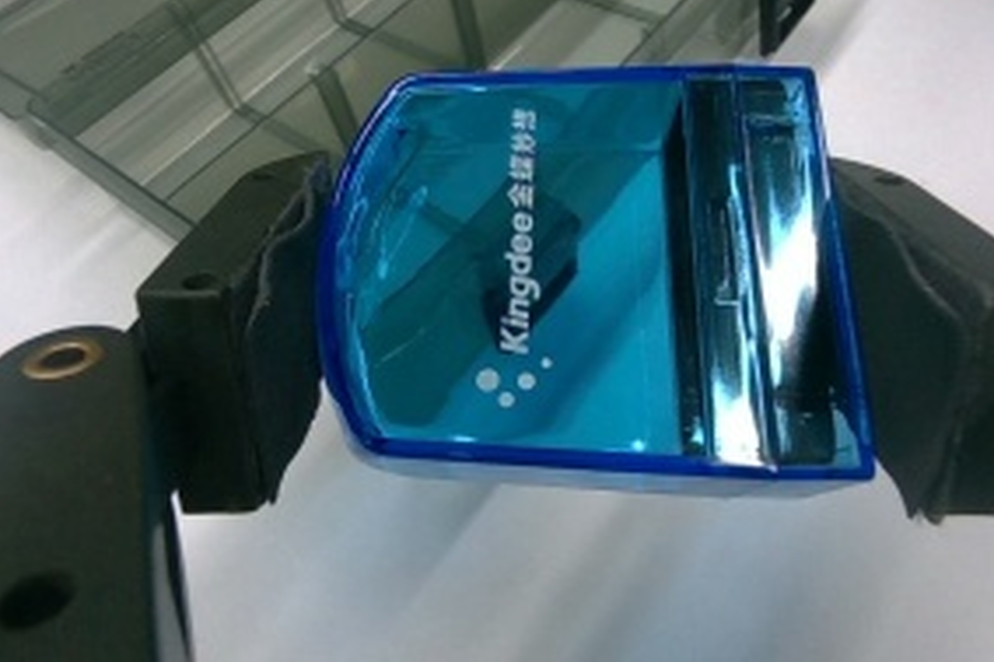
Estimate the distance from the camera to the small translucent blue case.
8.7cm
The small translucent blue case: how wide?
6.1cm
